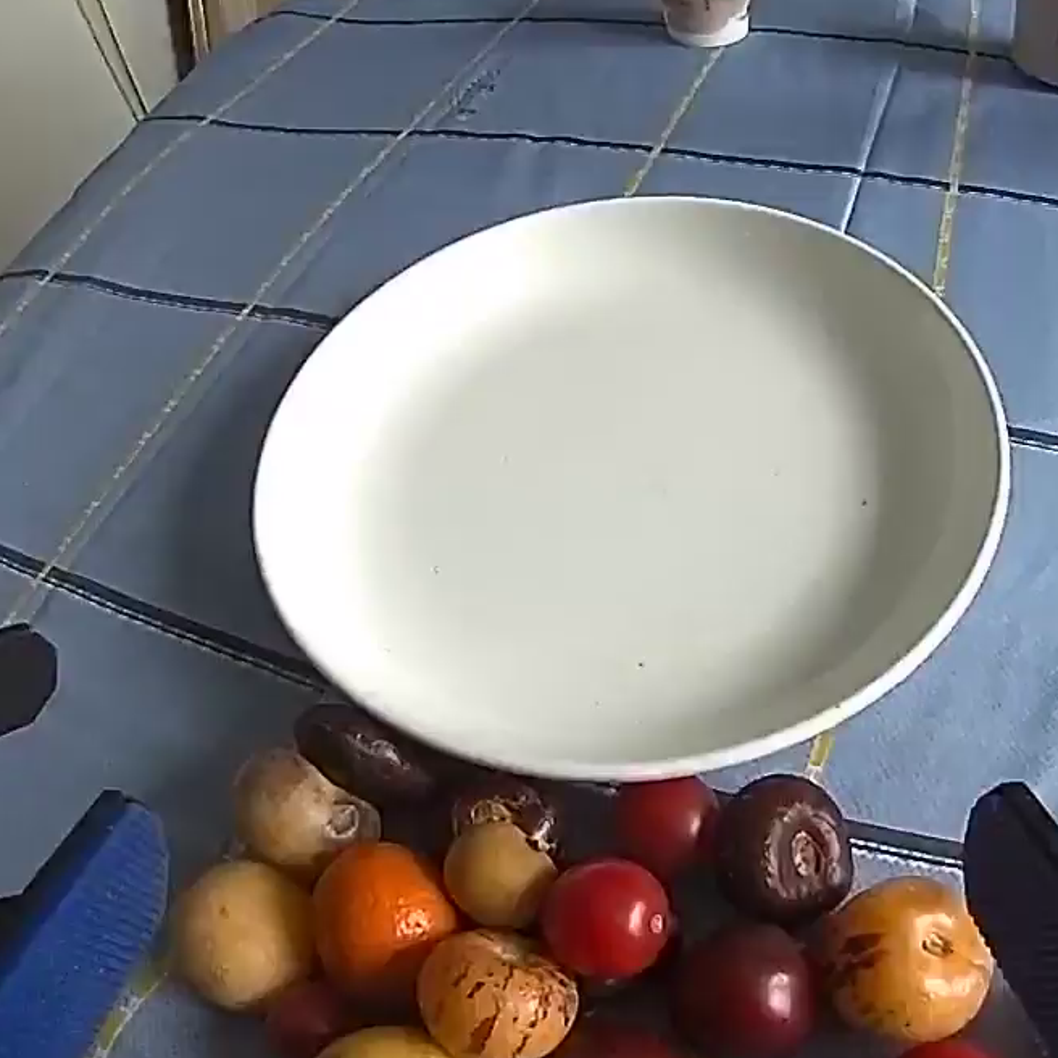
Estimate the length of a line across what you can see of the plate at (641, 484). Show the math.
Physical size ≈ 25.5 cm
Edge pixels: (255, 517), (1006, 460)
Size in the image = √((1006 − 255)² + (517 − 460)²) = 753 px
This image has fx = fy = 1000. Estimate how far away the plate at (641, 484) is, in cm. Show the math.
Depth = focal length × physical size ÷ size in the image = 1000 × 25.5 ÷ 753 = 33.9 cm
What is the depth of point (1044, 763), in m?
0.271
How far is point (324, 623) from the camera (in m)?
0.312
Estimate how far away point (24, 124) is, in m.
1.311
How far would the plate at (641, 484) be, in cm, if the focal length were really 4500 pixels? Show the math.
Depth = focal length × physical size ÷ size in the image = 4500 × 25.5 ÷ 753 = 152.4 cm
